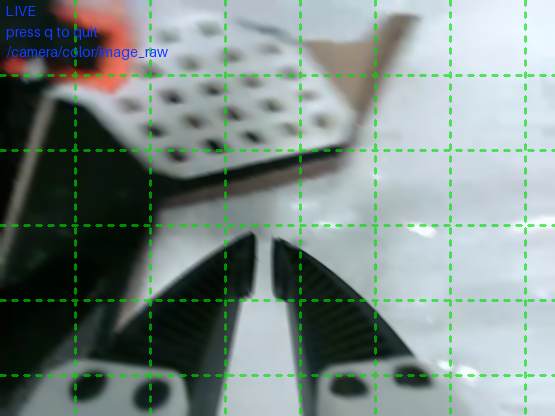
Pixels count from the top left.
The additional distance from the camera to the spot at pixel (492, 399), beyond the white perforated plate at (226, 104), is 0.04 m.
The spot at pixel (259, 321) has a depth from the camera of 0.16 m.
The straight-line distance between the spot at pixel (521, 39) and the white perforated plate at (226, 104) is 0.11 m.
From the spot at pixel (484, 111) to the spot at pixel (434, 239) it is 0.05 m.
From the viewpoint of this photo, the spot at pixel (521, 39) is 0.15 m away.
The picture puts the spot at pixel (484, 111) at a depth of 0.15 m.
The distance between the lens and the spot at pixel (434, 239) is 0.15 m.
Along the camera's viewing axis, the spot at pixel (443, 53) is 0.14 m out.
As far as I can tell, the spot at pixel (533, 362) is 0.16 m from the camera.
